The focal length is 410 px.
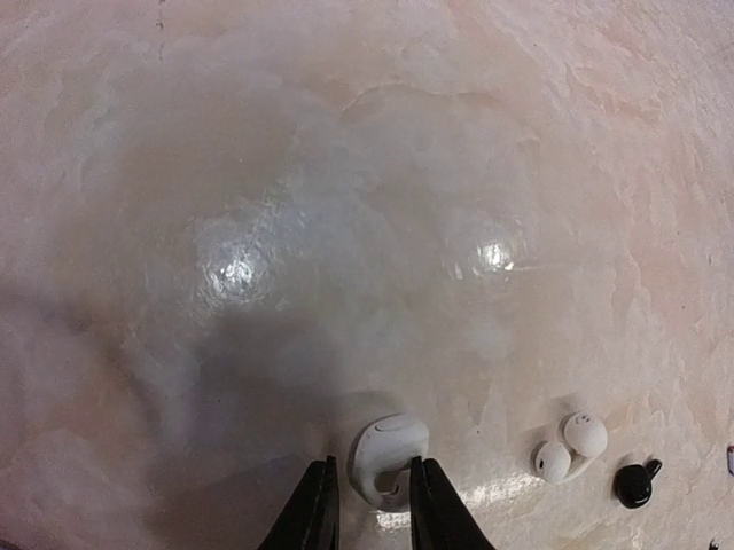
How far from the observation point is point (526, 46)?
14.6 centimetres

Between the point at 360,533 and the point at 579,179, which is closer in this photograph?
the point at 360,533

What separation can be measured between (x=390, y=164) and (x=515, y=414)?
8.8cm

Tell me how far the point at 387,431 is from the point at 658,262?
5.73 inches

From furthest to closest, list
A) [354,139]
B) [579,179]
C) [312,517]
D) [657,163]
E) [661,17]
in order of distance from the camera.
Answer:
[661,17], [657,163], [579,179], [354,139], [312,517]

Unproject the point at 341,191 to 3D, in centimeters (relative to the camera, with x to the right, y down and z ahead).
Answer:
(-0.8, -2.4, 11.3)

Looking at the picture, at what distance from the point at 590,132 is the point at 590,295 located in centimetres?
7.1

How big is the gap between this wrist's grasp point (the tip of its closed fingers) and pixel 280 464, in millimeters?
25

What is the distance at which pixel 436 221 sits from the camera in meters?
0.120

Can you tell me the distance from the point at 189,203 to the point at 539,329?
0.375ft

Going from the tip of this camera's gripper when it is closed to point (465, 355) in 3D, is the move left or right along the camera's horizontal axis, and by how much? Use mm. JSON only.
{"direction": "right", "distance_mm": 28}

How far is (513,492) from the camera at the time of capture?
0.380 feet

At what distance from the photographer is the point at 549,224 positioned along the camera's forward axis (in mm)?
133

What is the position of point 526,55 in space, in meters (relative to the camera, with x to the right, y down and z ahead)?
(0.067, -0.093, 0.144)

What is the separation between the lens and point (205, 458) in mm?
93

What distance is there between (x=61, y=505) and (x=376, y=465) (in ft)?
0.301

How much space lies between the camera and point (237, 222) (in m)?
0.104

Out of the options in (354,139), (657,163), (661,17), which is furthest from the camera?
(661,17)

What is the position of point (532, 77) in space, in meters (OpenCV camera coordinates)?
(0.067, -0.081, 0.143)

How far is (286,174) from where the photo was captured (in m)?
0.109

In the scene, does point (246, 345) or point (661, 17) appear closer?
point (246, 345)

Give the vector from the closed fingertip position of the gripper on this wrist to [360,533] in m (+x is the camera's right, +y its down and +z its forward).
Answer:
(-0.003, 0.024, 0.006)

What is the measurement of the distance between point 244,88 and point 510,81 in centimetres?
9.9

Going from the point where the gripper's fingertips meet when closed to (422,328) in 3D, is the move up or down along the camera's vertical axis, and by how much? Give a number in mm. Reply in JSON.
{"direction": "up", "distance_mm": 36}

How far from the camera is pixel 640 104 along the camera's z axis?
0.545ft

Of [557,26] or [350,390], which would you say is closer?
[350,390]

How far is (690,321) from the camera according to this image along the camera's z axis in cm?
15.5
